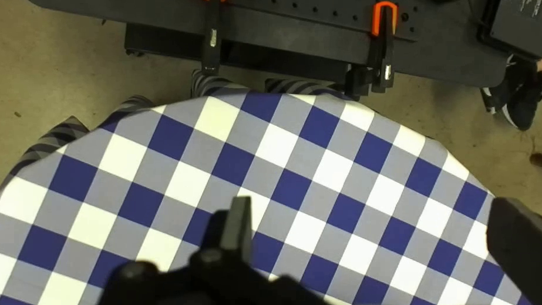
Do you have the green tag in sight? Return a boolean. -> false
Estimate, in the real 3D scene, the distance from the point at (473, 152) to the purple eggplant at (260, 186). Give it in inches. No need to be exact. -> not in frame
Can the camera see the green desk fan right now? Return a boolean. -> false
